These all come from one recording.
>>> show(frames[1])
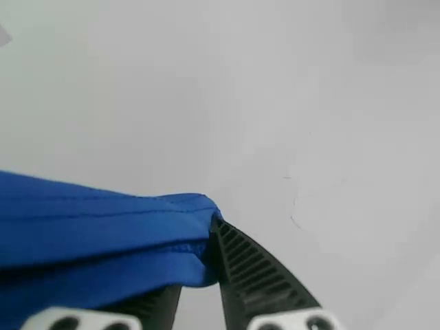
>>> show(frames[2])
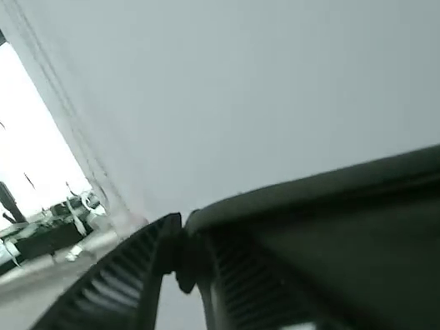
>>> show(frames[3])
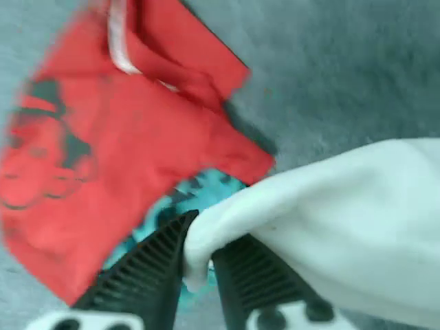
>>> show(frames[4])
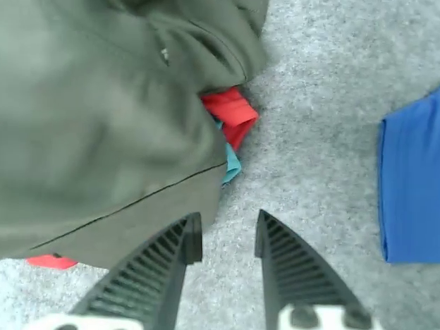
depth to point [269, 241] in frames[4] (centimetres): 11.0
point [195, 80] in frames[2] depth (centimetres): 55.7
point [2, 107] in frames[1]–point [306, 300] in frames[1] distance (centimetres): 58.0
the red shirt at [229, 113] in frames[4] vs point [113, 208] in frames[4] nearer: point [113, 208] in frames[4]
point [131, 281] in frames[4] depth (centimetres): 9.0
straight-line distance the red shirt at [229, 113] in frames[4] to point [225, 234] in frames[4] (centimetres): 9.7
